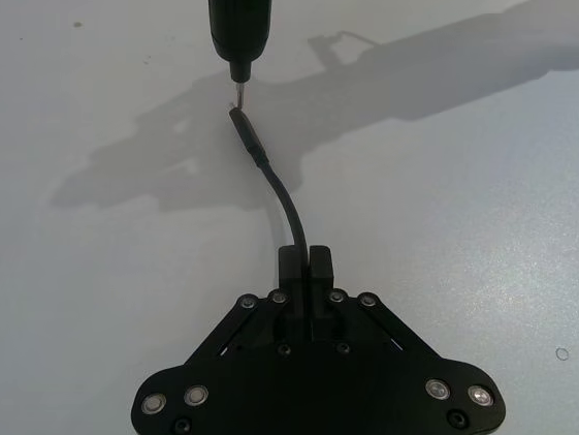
Q: What is the distance between the camera and the spot at pixel [360, 324]?
A: 139 mm.
Q: So how far is the spot at pixel [221, 378] from the spot at pixel [527, 273]?
A: 185 mm.
Q: What distance separates the spot at pixel [221, 378] from the camera?
A: 105 mm.
Q: Measure how far the spot at pixel [360, 324] and the spot at pixel [401, 278] are from each other.
A: 85 mm.
Q: How far is the spot at pixel [553, 64] from where the picture was taken?
A: 304 mm.
Q: What is the depth value of the spot at pixel [401, 278]?
A: 216 mm.
